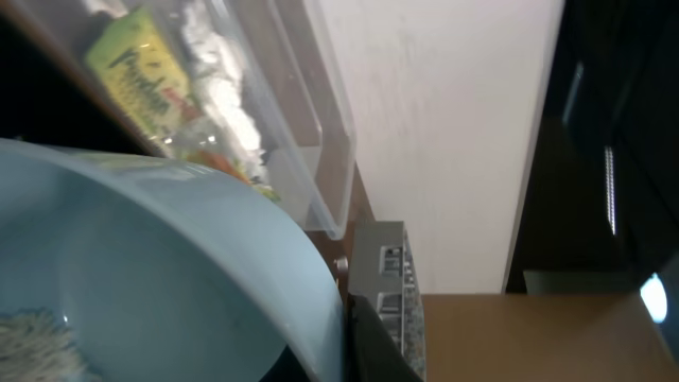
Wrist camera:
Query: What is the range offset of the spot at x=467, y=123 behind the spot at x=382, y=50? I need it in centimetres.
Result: ~9.9 centimeters
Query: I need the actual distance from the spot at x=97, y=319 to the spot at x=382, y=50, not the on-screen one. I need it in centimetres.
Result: ~54.6 centimeters
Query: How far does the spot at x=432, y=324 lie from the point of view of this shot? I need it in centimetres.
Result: ~118.5 centimeters
